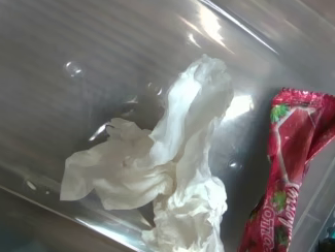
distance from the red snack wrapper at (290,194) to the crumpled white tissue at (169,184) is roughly 0.076 metres
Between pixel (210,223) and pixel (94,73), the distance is 0.113 metres.
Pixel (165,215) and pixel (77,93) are 0.092 metres apart.
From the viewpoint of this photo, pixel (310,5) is 0.241 metres away.
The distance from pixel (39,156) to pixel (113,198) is 0.061 metres.
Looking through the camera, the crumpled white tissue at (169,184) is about 0.175 metres away.
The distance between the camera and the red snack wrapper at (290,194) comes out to 0.200 metres.
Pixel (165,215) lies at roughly 0.178 metres from the camera.
